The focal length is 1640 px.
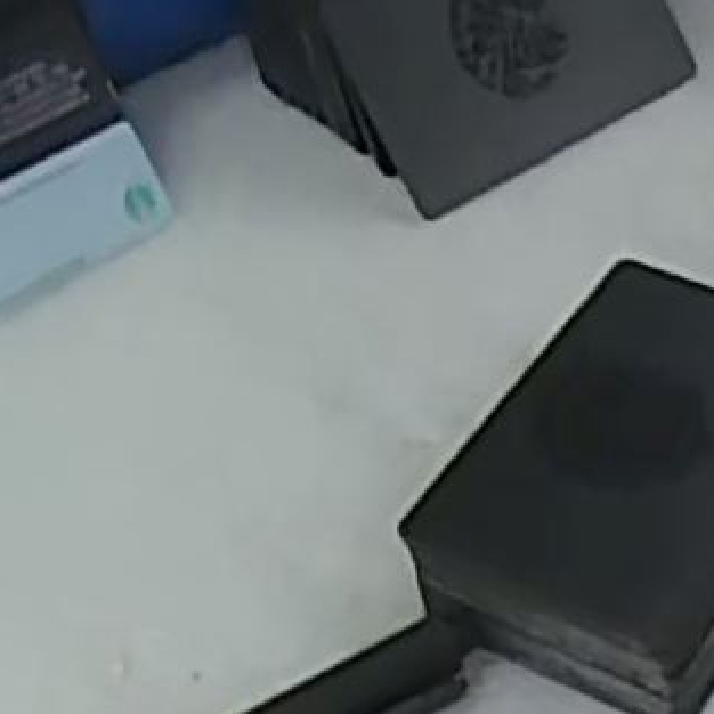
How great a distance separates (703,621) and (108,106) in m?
0.187

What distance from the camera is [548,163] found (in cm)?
39.4

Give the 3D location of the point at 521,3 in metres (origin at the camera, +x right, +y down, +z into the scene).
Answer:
(0.039, -0.084, 0.400)

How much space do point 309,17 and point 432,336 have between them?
87 mm

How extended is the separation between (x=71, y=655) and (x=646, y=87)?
20.0cm

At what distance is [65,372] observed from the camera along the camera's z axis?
357mm

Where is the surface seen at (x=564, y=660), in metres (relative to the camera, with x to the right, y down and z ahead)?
(0.037, 0.053, 0.287)

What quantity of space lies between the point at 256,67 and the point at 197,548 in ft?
0.505

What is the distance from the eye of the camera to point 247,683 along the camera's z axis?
29.9cm

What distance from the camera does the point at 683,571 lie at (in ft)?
0.943

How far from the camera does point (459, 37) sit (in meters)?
0.394

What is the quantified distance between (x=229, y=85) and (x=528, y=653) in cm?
19.5

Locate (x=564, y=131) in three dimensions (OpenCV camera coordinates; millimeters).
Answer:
(49, -53, 398)

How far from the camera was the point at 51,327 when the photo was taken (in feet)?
1.205

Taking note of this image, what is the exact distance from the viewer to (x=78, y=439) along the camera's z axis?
1.129 ft

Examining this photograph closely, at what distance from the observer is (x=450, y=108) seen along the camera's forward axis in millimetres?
391

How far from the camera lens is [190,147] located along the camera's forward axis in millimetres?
409
